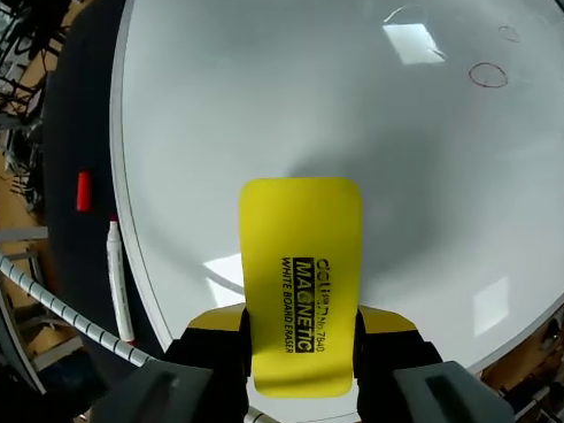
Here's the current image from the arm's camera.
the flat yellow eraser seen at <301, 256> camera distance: 8.8 centimeters
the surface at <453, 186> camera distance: 14.5 centimeters
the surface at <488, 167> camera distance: 14.0 centimeters
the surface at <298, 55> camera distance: 15.7 centimeters
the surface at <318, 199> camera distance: 8.8 centimeters
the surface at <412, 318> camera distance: 15.0 centimeters
